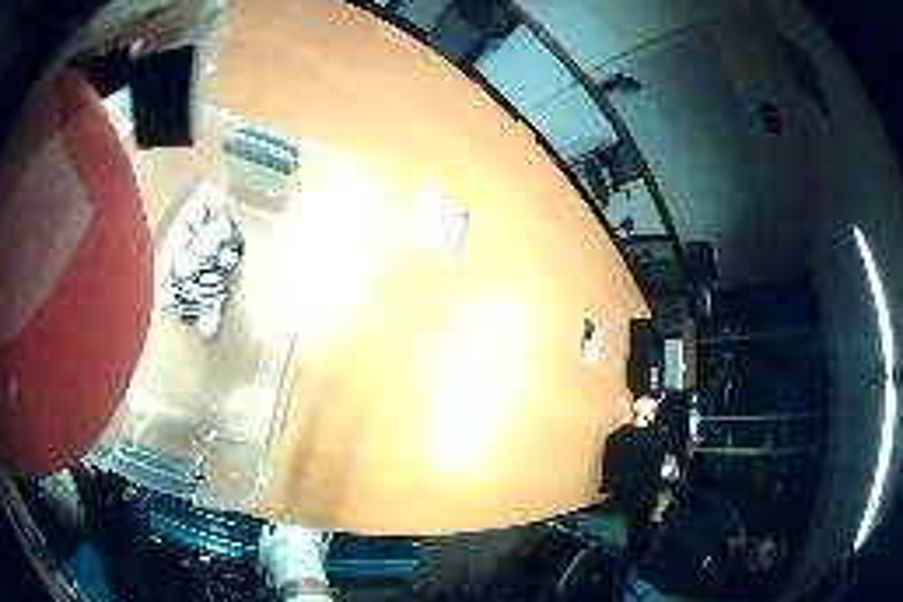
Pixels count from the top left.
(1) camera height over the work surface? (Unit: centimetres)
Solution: 48.1
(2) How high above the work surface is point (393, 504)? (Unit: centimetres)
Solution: 0.0
